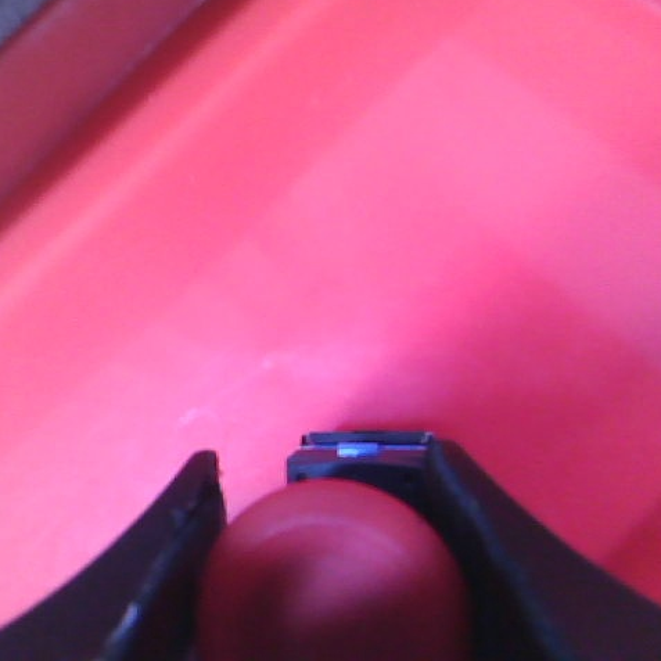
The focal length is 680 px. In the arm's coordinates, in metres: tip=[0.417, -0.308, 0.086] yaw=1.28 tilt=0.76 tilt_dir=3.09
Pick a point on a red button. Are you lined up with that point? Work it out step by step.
Red button: at (342, 573)
Spot straight below the gripper: (334, 499)
Offset right in the picture ≈ 0.007 m
Offset up in the picture ≈ -0.012 m
Picture right, in the arm's axes = (cos(yaw), sin(yaw)) = (cos(1.28), sin(1.28)) = (0.287, 0.958)
Picture up, in the arm's axes = (-sin(yaw), cos(yaw)) = (-0.958, 0.287)
Move = offset right * picture right + offset up * picture up = 0.007 * (0.287, 0.958) + (-0.012) * (-0.958, 0.287) = (0.014, 0.003) m
New position = tip + move = (0.417, -0.308) + (0.014, 0.003) = (0.431, -0.305) m
Distance to move = sqrt(0.014^2 + 0.003^2) = 0.014 m
Lined up (within 0.02 m)? 0.014 < 0.02, so yes
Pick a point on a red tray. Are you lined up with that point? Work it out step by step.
Red tray: at (433, 204)
Spot straight below the gripper: (334, 499)
Offset right in the picture ≈ 0.018 m
Offset up in the picture ≈ 0.084 m
Picture right, in the arm's axes = (cos(yaw), sin(yaw)) = (cos(1.28), sin(1.28)) = (0.287, 0.958)
Picture up, in the arm's axes = (-sin(yaw), cos(yaw)) = (-0.958, 0.287)
Move = offset right * picture right + offset up * picture up = 0.018 * (0.287, 0.958) + 0.084 * (-0.958, 0.287) = (-0.075, 0.041) m
New position = tip + move = (0.417, -0.308) + (-0.075, 0.041) = (0.342, -0.267) m
Distance to move = sqrt((-0.075)^2 + 0.041^2) = 0.085 m
Lined up (within 0.02 m)? 0.085 >= 0.02, so no
